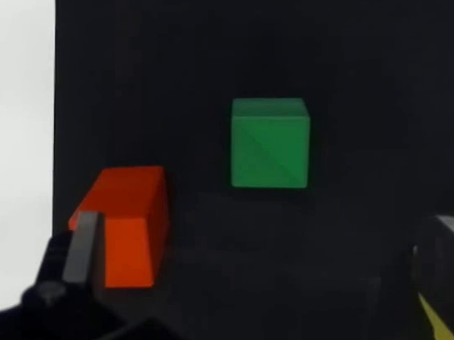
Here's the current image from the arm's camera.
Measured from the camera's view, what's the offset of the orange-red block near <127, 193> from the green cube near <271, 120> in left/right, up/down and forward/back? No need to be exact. left: 4 in, down: 2 in, forward: 1 in
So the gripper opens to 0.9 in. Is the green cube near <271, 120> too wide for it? yes
